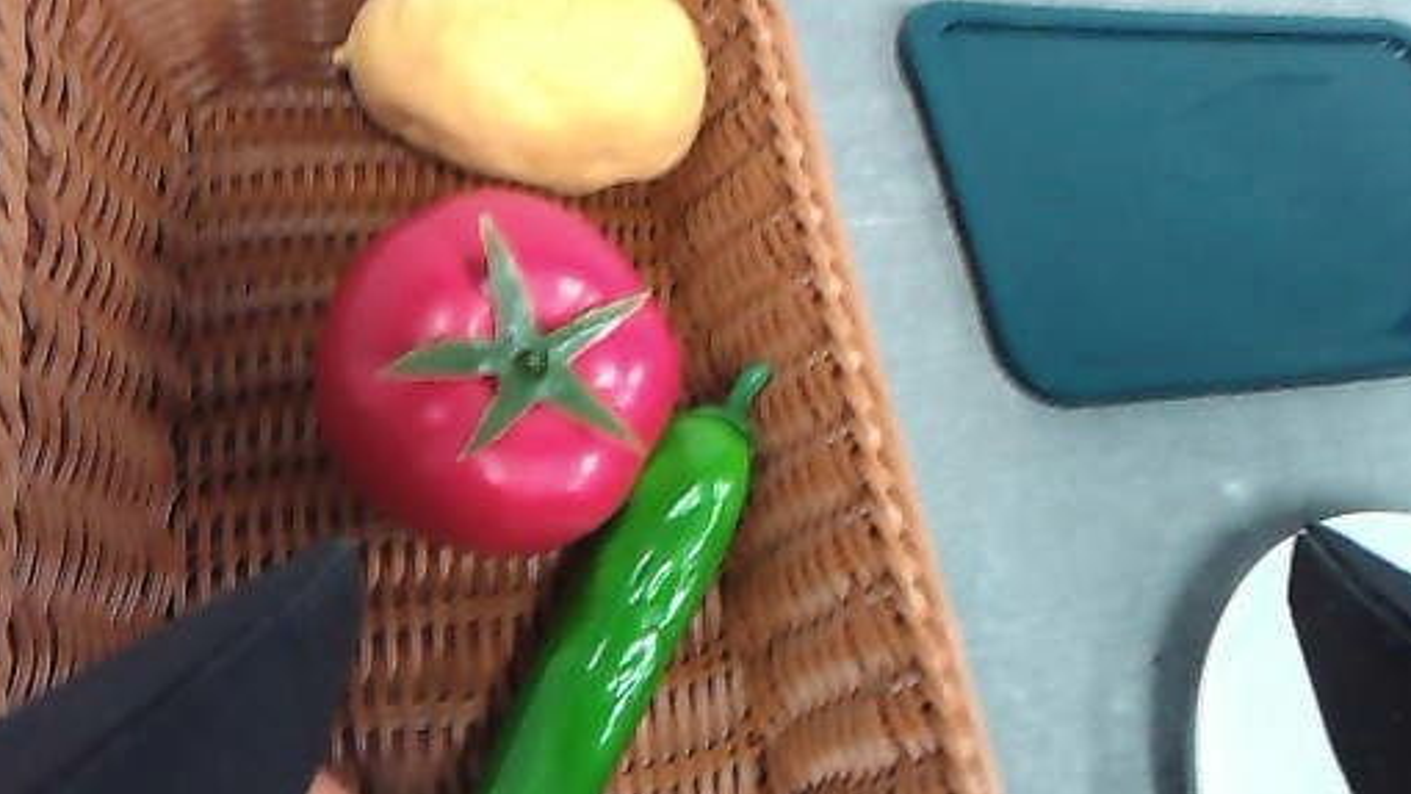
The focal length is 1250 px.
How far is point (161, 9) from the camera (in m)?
0.333
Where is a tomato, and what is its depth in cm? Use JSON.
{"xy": [499, 372], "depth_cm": 26.5}
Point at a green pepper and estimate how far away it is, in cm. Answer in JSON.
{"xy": [604, 662], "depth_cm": 28.2}
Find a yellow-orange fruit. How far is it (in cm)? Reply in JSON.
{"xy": [527, 65], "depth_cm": 31.8}
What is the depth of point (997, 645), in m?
0.361
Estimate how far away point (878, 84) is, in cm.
45.3
